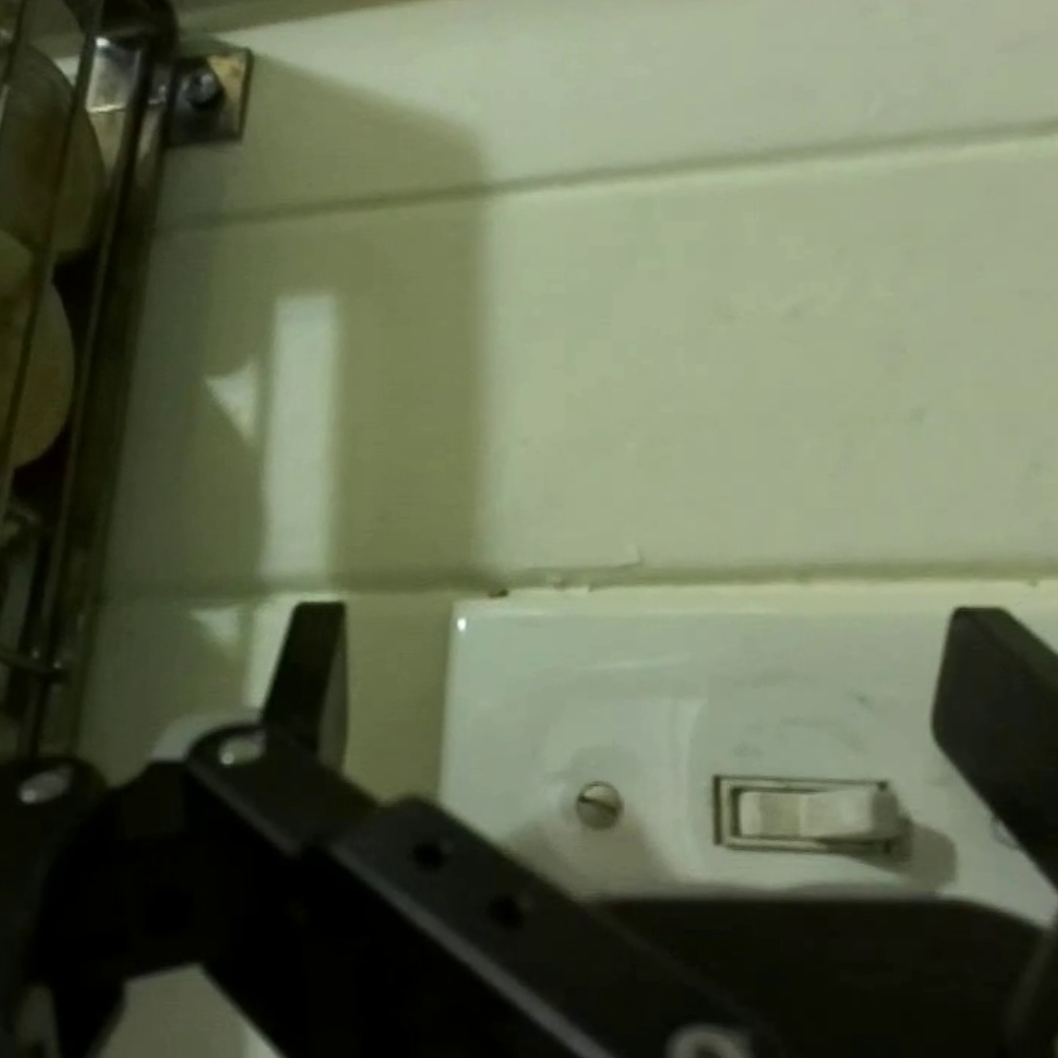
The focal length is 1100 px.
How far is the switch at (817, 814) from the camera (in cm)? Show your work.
True span ≈ 2.8 cm
Endpoints: (712, 810), (909, 819)
Span in the image = sqrt((909 - 712)^2 + (819 - 810)^2) = 197 px
Depth = focal length * true span / span in the image = 1100 * 2.8 / 197 = 15.6 cm
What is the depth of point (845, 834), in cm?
16.3
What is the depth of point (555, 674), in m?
0.19
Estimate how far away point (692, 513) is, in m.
0.19
